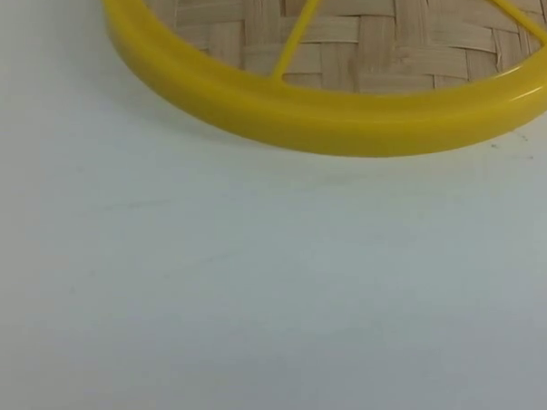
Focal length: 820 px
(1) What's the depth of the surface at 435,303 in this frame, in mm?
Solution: 266 millimeters
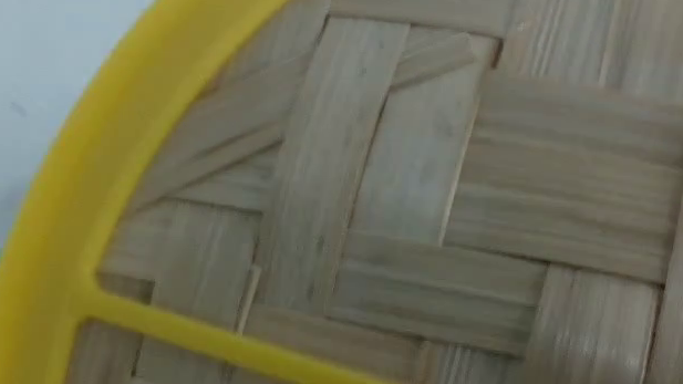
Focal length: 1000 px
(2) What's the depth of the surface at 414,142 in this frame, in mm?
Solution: 154 millimeters
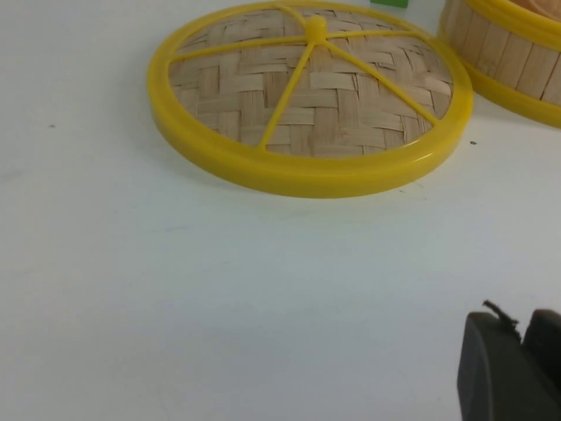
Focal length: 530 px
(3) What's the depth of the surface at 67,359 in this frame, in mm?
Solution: 236 millimeters
